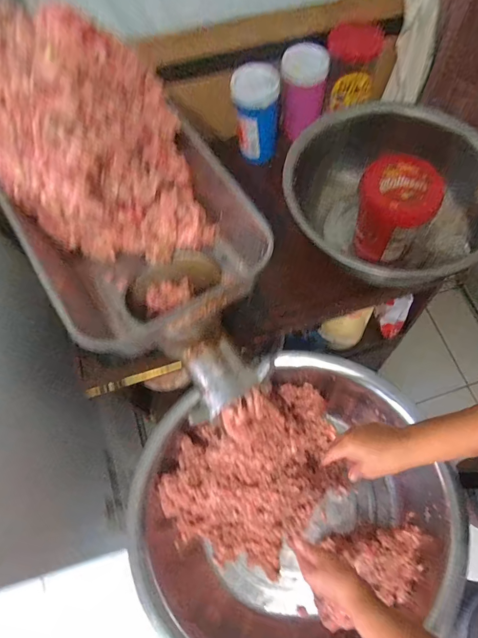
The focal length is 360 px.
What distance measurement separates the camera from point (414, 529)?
24.19 inches

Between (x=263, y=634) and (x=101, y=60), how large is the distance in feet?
2.759

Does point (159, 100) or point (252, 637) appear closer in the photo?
point (159, 100)

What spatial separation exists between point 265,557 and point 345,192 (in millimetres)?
753

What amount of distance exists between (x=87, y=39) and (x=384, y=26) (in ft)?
2.112

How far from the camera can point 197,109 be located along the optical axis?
2.736 ft

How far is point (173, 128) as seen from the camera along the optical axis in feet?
1.423

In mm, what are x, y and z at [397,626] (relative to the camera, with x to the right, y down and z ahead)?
(181, 352, 331)

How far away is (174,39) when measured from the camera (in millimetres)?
746

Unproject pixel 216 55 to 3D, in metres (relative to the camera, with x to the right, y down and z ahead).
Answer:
(-0.029, -0.468, 0.768)

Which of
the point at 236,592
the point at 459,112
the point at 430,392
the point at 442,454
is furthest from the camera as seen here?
the point at 430,392

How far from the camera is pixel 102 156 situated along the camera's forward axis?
1.217 ft

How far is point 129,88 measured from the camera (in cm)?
41.2

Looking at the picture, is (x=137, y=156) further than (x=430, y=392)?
No

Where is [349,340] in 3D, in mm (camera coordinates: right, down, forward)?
(280, 69, 845)

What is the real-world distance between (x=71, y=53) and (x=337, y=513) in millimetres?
808

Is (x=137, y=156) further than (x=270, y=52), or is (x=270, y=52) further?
(x=270, y=52)

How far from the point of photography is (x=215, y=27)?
2.434 ft

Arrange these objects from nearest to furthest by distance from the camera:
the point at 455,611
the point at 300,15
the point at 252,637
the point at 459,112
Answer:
the point at 455,611 < the point at 252,637 < the point at 300,15 < the point at 459,112

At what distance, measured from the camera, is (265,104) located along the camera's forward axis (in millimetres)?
747

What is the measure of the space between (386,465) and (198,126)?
2.542 feet

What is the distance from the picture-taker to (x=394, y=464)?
0.426m

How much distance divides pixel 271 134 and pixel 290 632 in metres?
0.970
